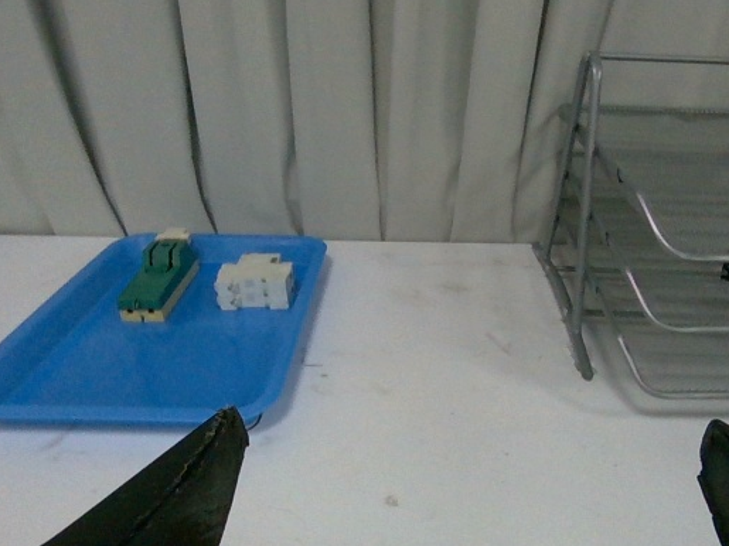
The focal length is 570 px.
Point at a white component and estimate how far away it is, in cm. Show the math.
Position in the image: (255, 283)
Opposite edges: (215, 282), (293, 282)
Span in pixels = 293 − 215 = 78 px
Real span ≈ 8.2 cm
Distance from the camera = focal length × real span / span in pixels = 570 × 8.2 / 78 = 59.9 cm
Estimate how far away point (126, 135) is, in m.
0.672
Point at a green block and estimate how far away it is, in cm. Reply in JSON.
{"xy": [156, 280], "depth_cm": 60.7}
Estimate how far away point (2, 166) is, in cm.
70.8
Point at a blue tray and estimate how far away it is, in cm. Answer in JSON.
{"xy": [130, 354], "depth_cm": 54.3}
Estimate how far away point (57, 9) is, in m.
0.605
